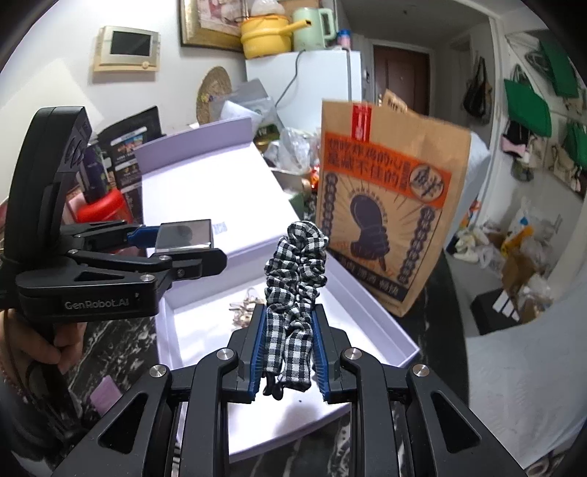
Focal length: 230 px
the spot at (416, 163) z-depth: 16.4 cm
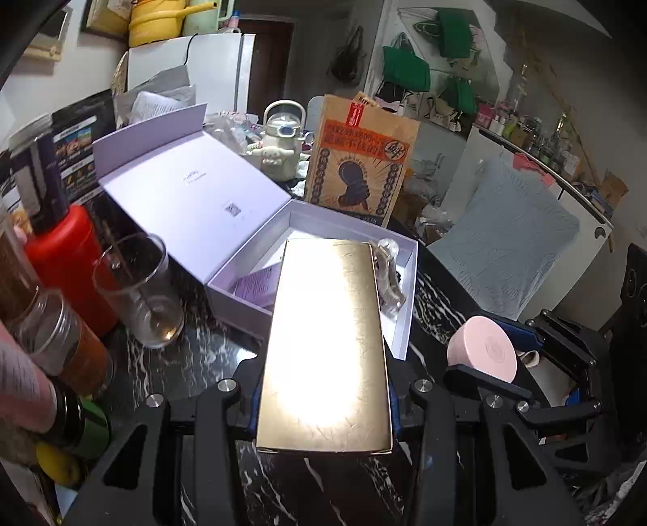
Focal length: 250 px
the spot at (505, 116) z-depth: 106.8 cm
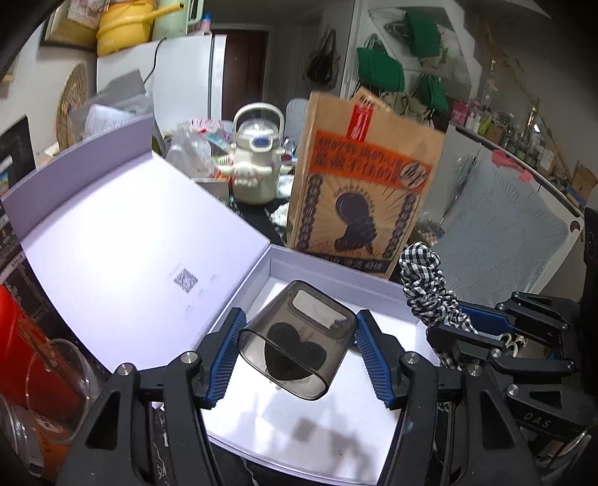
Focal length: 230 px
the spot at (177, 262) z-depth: 19.8 cm
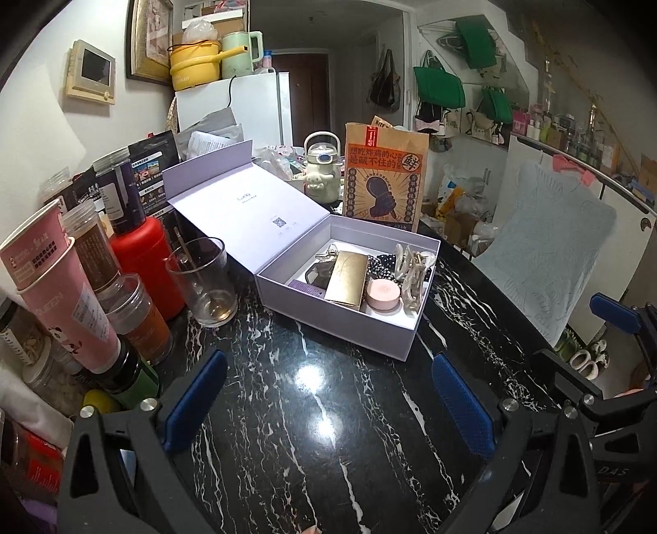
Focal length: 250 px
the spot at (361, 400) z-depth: 25.4 cm
